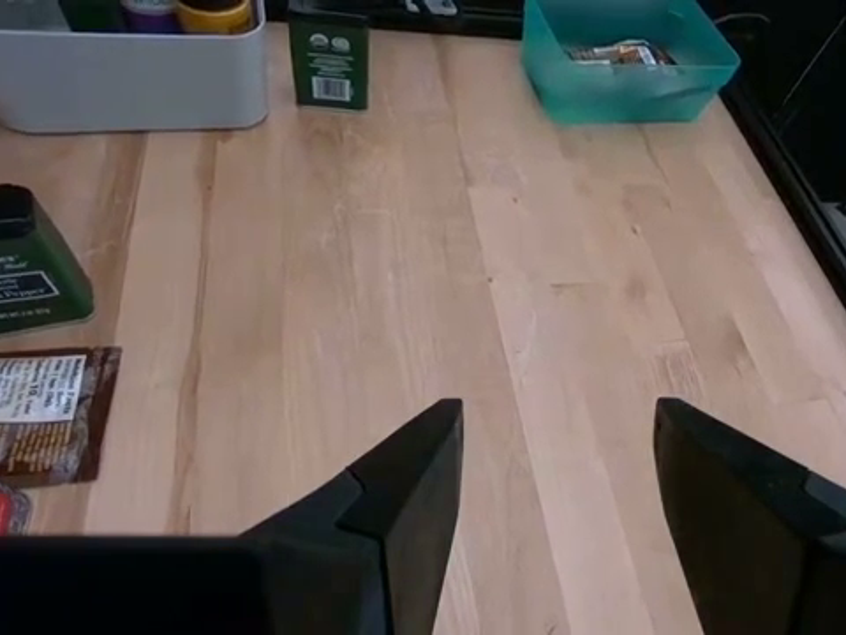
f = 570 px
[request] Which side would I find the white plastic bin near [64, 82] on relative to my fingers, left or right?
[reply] left
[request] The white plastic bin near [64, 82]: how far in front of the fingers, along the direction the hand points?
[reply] approx. 30.4 cm
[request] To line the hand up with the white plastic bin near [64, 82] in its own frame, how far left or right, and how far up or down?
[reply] 30.0 cm to the left, then 7.2 cm up
